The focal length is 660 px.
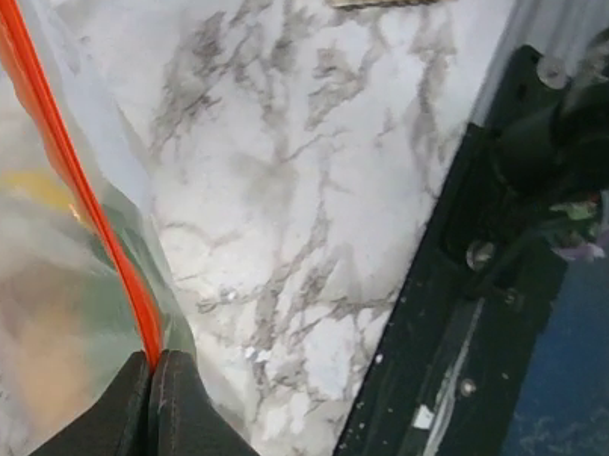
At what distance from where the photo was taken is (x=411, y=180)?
20.11 inches

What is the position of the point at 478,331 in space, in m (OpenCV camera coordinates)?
(0.126, 0.078, 0.508)

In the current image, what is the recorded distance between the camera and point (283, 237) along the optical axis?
1.473 ft

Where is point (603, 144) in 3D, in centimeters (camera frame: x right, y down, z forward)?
(18.1, -5.0, 44.5)

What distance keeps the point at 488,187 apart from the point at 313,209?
0.495 feet

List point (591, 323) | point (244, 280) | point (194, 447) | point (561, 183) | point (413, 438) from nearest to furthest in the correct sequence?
1. point (194, 447)
2. point (244, 280)
3. point (413, 438)
4. point (561, 183)
5. point (591, 323)

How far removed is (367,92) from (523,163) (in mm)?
124

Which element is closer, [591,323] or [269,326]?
[269,326]

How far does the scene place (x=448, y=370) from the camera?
49.1 centimetres

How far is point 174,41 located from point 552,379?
0.38 metres

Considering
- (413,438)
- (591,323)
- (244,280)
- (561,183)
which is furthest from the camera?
(591,323)

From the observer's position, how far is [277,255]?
444 mm

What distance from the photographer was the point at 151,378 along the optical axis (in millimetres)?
119

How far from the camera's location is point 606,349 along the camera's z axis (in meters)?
0.57

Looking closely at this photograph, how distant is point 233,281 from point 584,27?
40.7cm

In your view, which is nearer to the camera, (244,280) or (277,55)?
(244,280)

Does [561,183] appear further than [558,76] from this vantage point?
No

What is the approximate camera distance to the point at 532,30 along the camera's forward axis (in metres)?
0.60

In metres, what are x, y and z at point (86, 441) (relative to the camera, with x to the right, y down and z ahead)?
(-0.030, 0.030, 0.085)

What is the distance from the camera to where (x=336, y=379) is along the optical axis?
44.7 cm

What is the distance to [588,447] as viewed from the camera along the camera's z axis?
1.769ft

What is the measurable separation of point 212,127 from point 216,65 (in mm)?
44

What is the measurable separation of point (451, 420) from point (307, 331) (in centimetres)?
12.9
